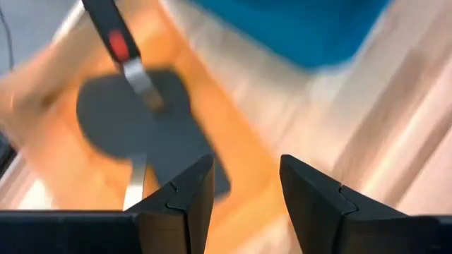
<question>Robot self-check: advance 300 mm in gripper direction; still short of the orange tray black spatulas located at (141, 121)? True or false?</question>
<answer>False.</answer>
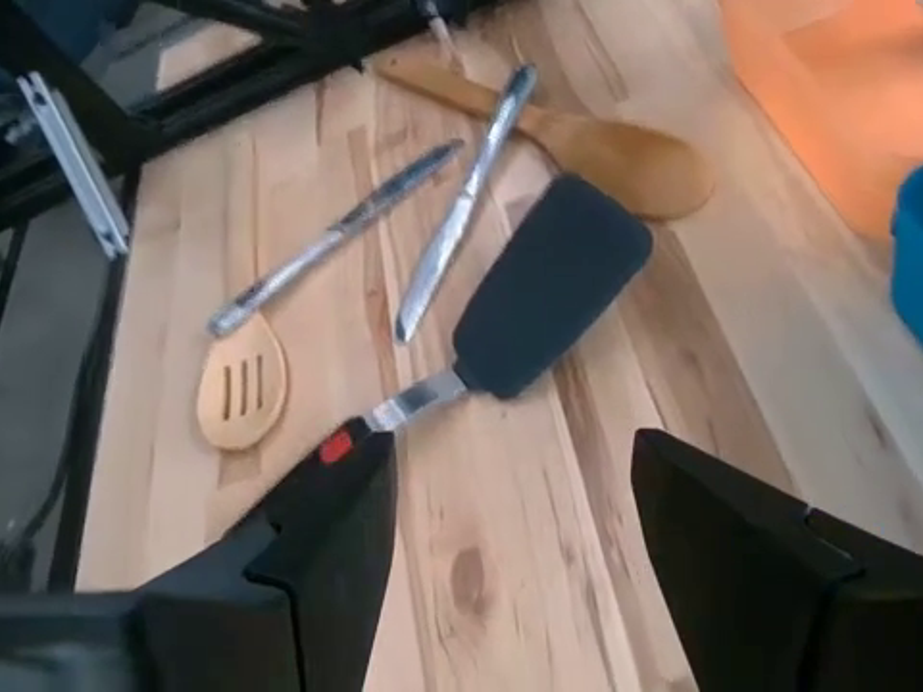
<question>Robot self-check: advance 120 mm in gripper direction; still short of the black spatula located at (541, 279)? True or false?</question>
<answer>True.</answer>
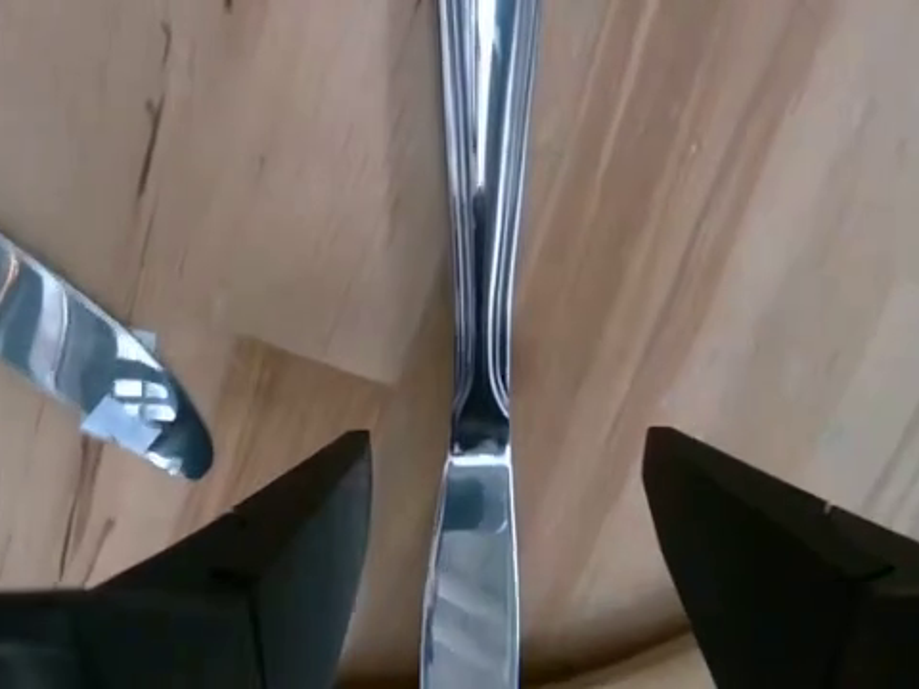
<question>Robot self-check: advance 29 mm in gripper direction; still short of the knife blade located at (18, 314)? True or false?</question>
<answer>False.</answer>
